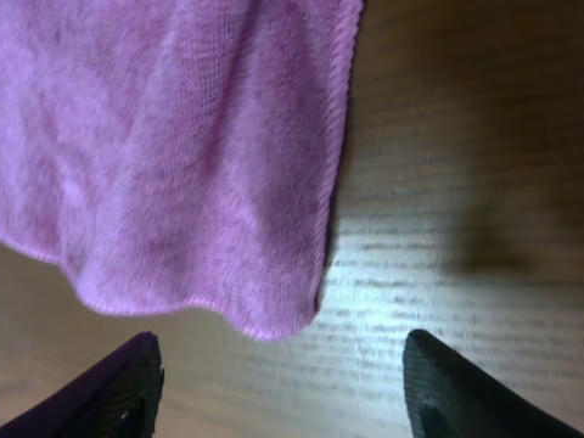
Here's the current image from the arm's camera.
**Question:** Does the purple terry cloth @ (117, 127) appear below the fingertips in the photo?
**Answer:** no

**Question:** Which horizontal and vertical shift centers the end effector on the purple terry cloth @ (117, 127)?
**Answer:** 5.9 centimetres to the left, then 4.1 centimetres up

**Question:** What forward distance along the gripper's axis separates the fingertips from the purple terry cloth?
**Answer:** 7.3 centimetres

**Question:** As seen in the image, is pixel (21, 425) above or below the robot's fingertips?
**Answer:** below

